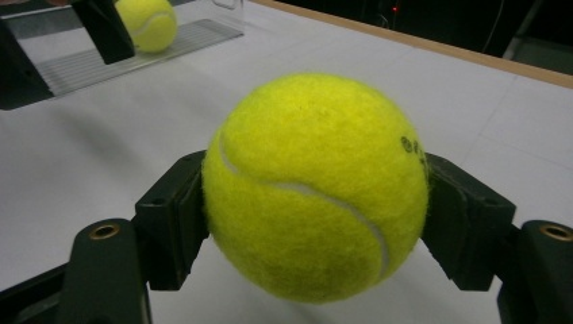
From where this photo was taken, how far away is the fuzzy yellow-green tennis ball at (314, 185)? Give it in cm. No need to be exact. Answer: 5
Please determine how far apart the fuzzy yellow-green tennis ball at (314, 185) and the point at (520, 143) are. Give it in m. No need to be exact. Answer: 0.26
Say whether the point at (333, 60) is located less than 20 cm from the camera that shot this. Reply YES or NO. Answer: NO
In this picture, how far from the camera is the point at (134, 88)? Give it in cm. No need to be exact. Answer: 29
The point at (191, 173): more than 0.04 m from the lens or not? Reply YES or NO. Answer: YES
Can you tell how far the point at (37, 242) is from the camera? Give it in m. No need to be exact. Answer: 0.16
